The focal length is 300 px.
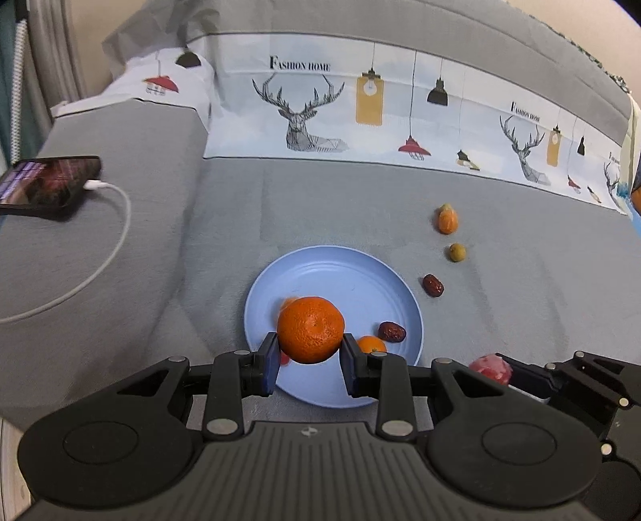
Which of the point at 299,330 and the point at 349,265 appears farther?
the point at 349,265

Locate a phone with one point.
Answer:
(48,186)

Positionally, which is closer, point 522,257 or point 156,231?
point 156,231

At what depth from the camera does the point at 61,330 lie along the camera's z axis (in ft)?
0.503

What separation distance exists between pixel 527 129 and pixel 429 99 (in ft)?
1.096

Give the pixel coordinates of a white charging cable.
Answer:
(119,246)

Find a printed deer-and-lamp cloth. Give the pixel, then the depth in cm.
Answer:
(360, 108), 57.7 cm

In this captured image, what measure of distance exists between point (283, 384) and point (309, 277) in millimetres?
138

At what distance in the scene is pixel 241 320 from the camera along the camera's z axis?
32.7cm

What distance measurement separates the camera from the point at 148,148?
0.296 meters

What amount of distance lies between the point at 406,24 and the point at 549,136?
0.547 metres

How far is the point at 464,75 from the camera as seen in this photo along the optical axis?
0.533 m

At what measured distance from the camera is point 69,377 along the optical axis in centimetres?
14.2

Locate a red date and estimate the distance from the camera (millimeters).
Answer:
(392,332), 322 millimeters

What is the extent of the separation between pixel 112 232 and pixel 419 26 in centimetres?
69.1

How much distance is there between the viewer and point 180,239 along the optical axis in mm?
301

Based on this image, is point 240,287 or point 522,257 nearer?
point 240,287

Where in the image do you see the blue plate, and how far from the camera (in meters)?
(341, 281), 0.370 meters

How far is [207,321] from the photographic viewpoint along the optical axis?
1.053 feet

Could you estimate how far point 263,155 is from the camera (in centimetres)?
52.4

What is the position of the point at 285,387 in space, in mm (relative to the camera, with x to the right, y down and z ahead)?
(-26, 114, 270)

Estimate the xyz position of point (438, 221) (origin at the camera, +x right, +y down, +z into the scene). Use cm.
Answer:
(20.8, -7.9, 45.9)
